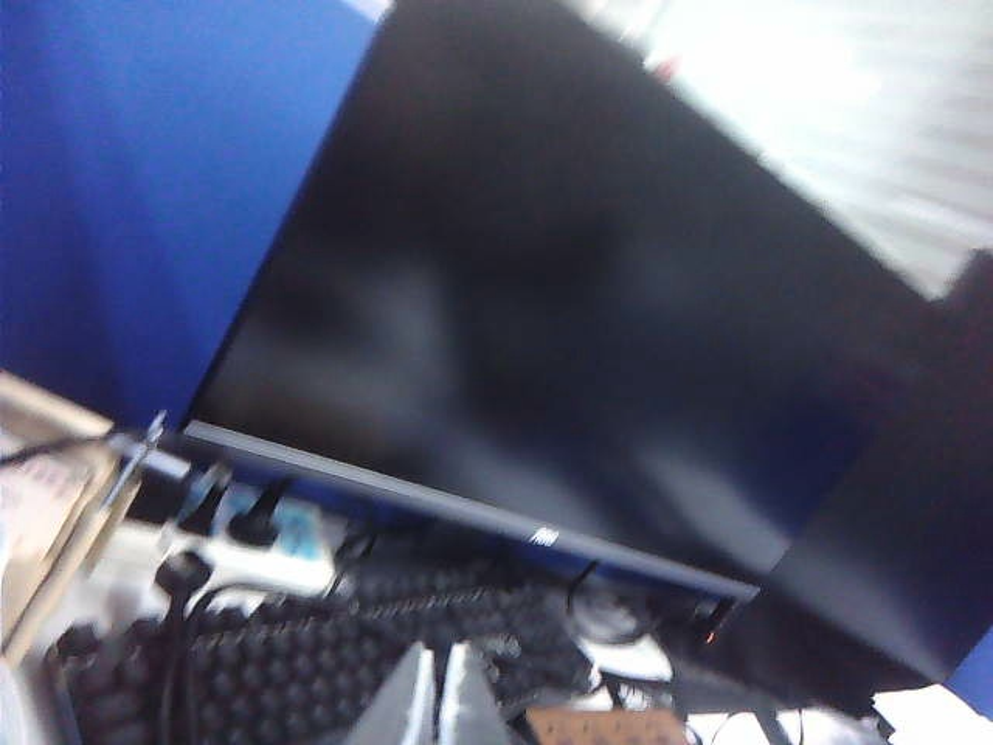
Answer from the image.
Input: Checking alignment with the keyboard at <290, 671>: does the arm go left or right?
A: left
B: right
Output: A
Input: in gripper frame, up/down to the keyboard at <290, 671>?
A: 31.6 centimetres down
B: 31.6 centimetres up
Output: A
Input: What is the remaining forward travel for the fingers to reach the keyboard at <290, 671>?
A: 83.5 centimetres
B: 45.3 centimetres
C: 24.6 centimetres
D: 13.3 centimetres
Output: C
